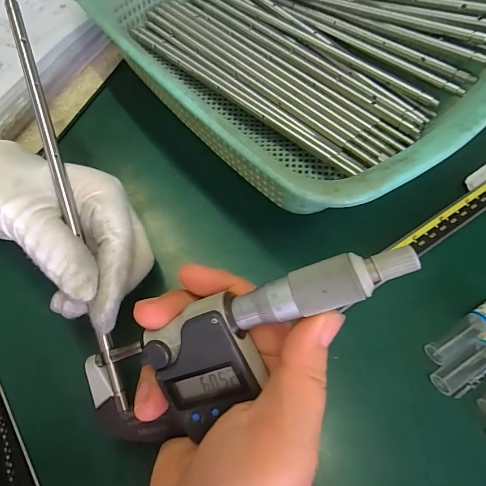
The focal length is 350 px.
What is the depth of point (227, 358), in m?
0.131
